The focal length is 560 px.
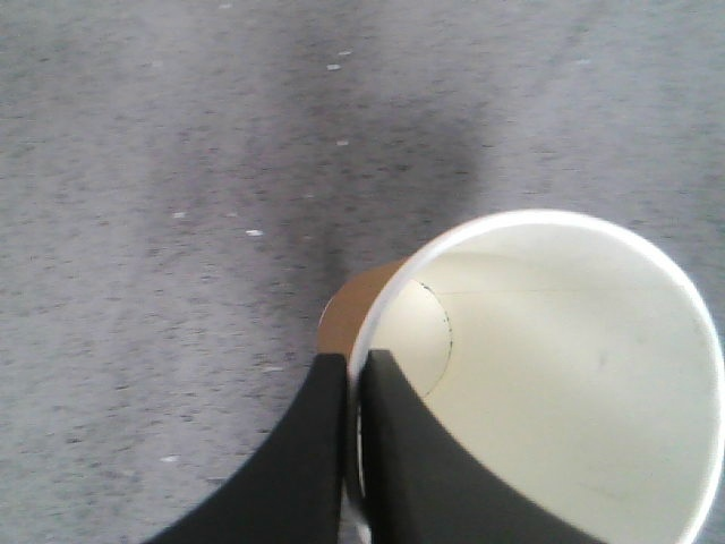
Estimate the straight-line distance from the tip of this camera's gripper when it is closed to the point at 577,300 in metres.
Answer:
0.072

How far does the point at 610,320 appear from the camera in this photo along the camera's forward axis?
147mm

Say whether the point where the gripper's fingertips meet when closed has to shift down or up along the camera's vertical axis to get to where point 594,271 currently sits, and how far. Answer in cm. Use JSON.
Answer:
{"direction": "up", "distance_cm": 2.4}

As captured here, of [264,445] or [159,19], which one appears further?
[159,19]

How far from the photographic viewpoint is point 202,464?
0.268 metres

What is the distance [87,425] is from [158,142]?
14.6 cm

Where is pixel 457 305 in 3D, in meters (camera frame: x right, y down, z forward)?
(0.041, 0.022, 0.219)

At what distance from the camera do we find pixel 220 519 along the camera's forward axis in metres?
0.063

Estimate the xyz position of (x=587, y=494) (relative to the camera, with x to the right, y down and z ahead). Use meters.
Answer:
(0.059, 0.062, 0.142)

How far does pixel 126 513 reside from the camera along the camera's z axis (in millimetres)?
261

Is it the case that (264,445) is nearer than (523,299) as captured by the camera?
Yes

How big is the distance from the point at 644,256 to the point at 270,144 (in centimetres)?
21.7

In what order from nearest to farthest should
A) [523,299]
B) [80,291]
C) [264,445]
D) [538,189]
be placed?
[264,445], [523,299], [80,291], [538,189]

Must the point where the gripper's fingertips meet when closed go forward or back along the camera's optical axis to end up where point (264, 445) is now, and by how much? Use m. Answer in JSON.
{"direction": "back", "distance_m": 0.038}

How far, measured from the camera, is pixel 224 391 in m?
0.275

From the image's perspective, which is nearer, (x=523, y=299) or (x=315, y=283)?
(x=523, y=299)

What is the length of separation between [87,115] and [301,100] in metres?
0.114

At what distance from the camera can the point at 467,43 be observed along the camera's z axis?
0.321 metres

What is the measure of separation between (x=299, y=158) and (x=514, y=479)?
196 millimetres

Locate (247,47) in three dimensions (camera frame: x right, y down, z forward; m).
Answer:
(-0.058, -0.112, 0.312)

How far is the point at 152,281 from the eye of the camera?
0.284 m

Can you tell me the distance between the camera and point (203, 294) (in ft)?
0.934

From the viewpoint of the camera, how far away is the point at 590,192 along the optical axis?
308mm

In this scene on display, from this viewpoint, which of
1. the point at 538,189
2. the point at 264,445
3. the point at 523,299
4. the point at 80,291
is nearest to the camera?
the point at 264,445

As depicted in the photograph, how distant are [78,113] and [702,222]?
1.120ft

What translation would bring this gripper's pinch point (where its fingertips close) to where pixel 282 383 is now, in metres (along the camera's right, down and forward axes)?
(-0.034, 0.037, 0.157)

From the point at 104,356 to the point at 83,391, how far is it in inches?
0.73
